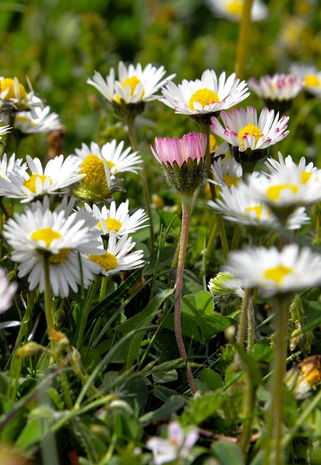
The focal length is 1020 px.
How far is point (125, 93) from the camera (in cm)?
29.9
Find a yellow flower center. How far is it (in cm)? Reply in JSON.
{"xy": [94, 176], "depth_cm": 26.8}
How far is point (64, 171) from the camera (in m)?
0.256
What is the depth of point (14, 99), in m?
0.295
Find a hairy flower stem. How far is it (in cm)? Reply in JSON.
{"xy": [180, 283], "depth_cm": 25.3}
